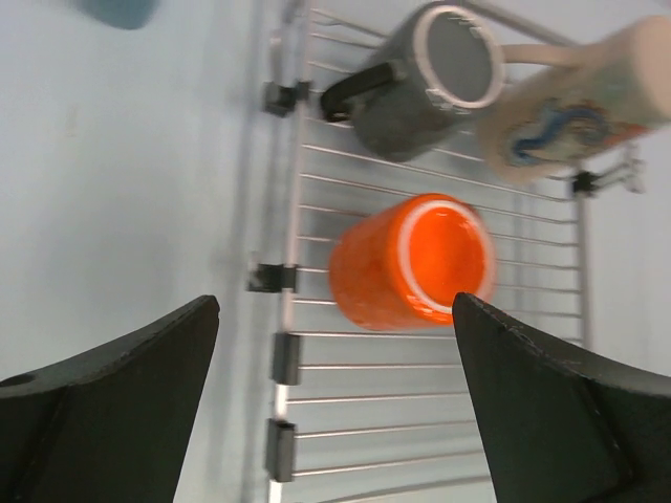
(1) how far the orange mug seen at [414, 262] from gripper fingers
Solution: 4 in
